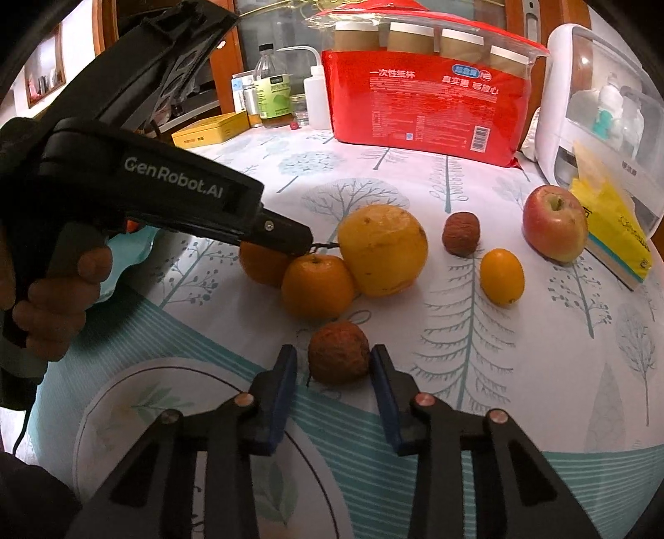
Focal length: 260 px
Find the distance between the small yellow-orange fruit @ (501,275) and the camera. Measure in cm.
12.8 centimeters or so.
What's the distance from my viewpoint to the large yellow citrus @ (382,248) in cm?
It's roughly 12.2 centimeters from the lens.
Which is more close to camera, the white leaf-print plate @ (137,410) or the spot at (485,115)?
The white leaf-print plate @ (137,410).
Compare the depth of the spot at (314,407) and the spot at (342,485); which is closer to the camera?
The closer one is the spot at (342,485).
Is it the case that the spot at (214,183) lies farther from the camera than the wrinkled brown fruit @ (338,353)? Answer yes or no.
no
